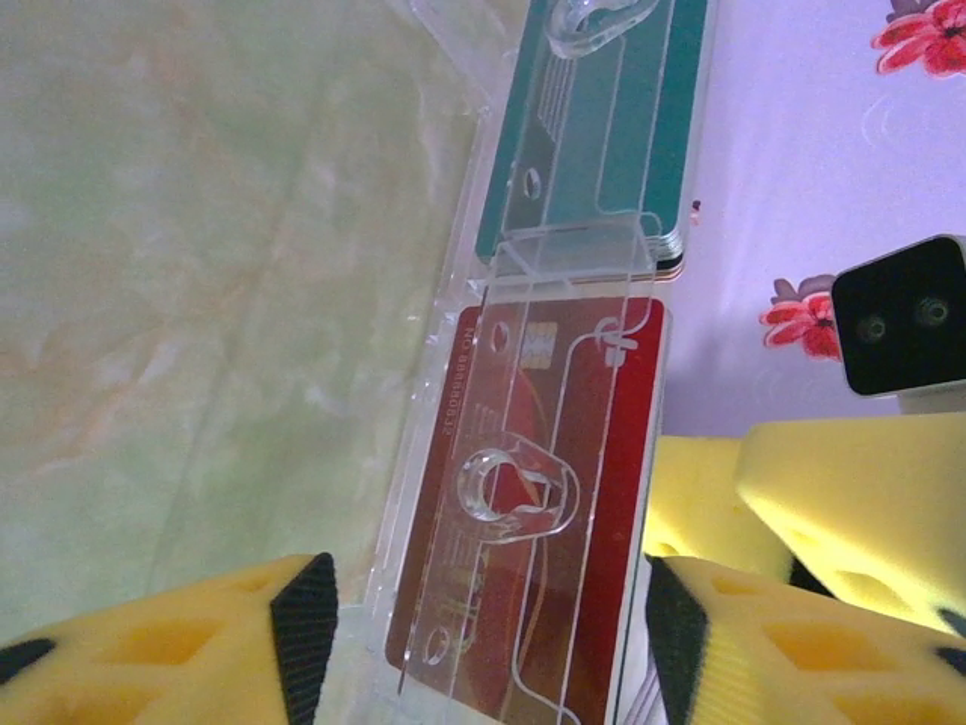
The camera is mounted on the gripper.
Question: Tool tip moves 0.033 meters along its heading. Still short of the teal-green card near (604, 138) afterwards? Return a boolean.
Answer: true

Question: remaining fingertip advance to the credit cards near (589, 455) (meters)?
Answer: 0.022

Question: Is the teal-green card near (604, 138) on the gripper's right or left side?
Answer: right

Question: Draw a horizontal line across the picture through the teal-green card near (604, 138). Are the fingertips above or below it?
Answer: below

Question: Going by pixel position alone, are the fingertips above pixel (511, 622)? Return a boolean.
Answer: true

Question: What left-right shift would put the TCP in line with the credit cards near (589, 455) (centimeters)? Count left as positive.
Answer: -1.9

